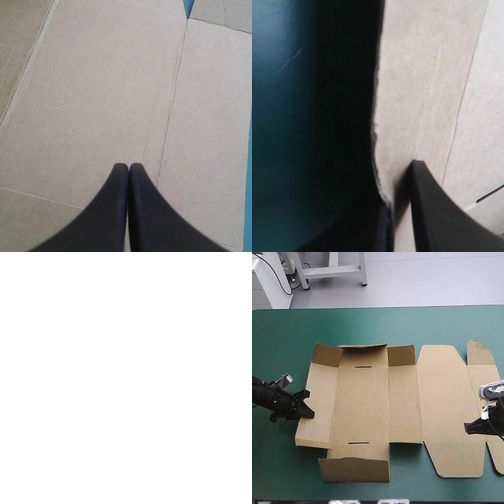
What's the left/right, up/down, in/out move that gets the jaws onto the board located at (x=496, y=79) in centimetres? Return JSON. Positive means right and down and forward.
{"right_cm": 5.7, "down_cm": -3.6, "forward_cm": 5.3}
